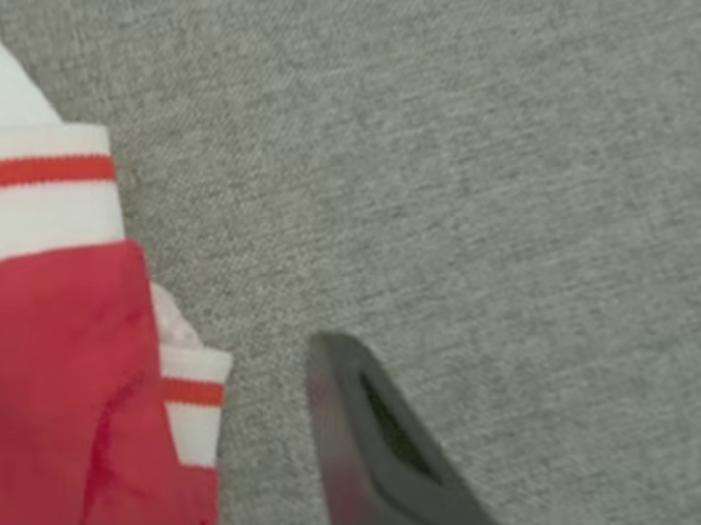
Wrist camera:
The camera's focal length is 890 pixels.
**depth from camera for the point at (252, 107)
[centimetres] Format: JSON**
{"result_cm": 14.5}

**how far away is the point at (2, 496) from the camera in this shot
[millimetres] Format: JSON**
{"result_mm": 115}

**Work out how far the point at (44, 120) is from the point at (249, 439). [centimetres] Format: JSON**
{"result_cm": 5.5}

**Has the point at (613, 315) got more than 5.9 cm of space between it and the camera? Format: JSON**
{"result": true}

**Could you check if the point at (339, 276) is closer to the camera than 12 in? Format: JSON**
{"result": true}

